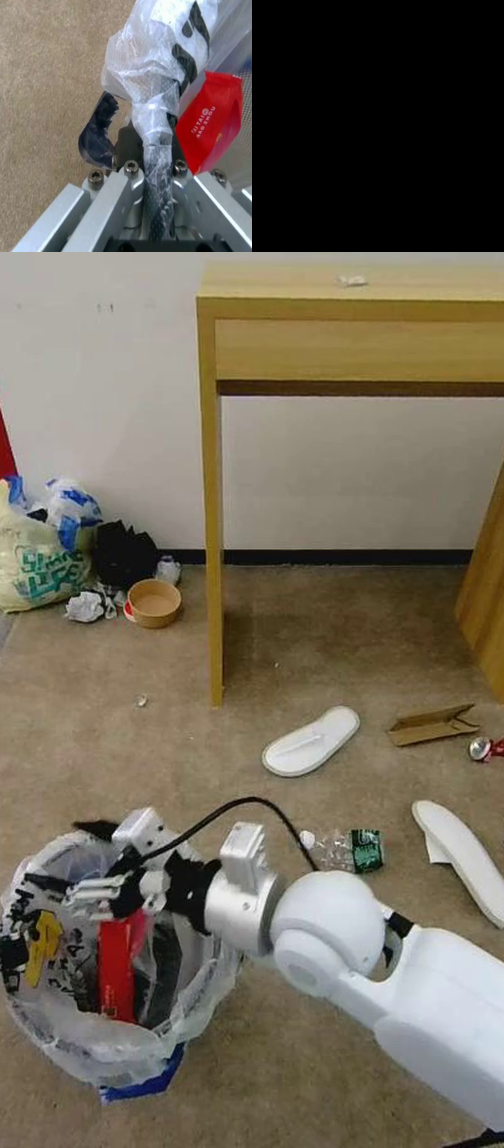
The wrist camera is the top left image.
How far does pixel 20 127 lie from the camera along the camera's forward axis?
0.377 metres

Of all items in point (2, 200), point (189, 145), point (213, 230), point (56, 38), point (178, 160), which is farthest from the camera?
point (56, 38)

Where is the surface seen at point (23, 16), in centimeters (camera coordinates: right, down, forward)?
(-25.9, -20.8, 44.4)

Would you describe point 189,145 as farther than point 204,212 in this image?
Yes

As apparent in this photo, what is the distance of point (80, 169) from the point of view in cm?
38.3

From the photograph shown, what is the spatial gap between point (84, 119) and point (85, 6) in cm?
25.5

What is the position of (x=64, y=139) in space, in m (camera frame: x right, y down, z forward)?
(-0.135, 0.023, 0.391)

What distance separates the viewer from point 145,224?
0.326ft

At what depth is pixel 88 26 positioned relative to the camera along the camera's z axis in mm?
479

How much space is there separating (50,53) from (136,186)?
42.0 centimetres

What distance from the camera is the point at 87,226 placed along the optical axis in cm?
6.6

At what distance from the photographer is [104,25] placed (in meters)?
0.491

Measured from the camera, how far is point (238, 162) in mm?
231

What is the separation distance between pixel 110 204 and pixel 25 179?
0.346 m

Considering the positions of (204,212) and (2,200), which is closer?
(204,212)

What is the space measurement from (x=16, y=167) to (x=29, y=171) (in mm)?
27

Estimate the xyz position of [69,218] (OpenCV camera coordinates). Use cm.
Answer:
(-2.3, 2.9, 7.4)

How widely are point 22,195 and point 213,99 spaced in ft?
1.180

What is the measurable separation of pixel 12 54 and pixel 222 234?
48.6cm

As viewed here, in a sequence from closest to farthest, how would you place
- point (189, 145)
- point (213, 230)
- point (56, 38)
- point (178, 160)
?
point (213, 230), point (178, 160), point (189, 145), point (56, 38)

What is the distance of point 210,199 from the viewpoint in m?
0.076

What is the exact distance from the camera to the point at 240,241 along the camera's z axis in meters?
0.061

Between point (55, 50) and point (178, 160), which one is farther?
point (55, 50)
